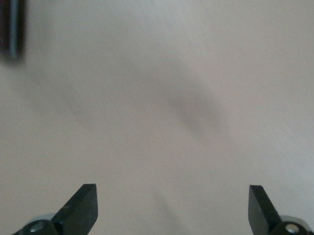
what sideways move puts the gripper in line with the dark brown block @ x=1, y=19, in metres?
0.152 m to the left
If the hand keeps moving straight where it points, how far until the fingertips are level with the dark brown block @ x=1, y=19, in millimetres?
Approximately 67 mm
